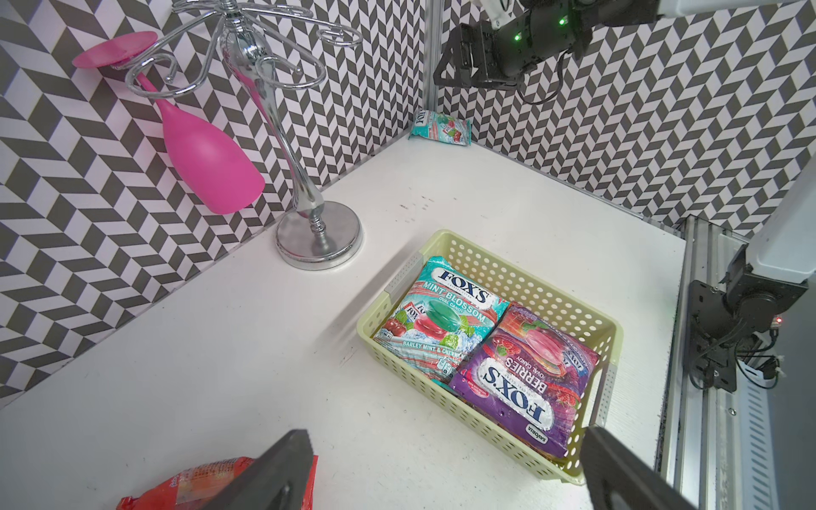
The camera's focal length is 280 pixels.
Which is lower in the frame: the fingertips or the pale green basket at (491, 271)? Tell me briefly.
The fingertips are lower in the frame.
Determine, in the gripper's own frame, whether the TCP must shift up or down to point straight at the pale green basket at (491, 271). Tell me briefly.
It's down.
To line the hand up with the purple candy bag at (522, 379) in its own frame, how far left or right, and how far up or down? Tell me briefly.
It's 10.7 centimeters to the right and 16.7 centimeters down.
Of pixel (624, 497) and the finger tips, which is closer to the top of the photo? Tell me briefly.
The finger tips are nearer the top of the photo than pixel (624, 497).
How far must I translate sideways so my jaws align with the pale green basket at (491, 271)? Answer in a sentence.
Seen from the wrist camera, the pale green basket is offset from the fingertips by 9.5 centimeters to the right.
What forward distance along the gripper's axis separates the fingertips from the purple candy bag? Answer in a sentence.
The purple candy bag lies ahead of the gripper tips, along the gripper axis, by 18.3 centimeters.
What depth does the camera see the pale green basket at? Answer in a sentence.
The pale green basket is at a depth of 44.1 centimeters.
